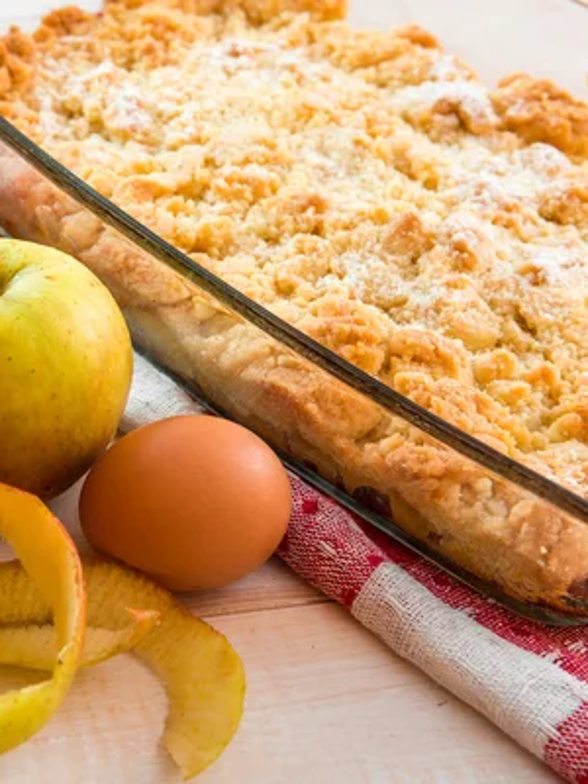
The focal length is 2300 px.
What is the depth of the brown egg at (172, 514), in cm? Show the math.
Opposite edges: (78, 503), (291, 503)
True size ≈ 5.4 cm
Size in the image = 291 - 78 = 213 px
Distance = focal length * true size / size in the image = 2300 * 5.4 / 213 = 58.3 cm
